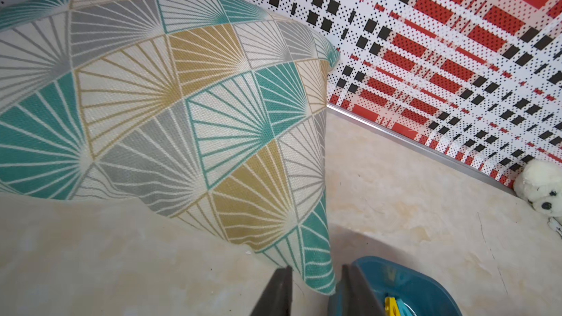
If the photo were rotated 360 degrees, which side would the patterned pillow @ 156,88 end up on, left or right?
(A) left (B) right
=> A
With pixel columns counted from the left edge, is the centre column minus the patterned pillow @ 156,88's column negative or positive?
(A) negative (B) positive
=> B
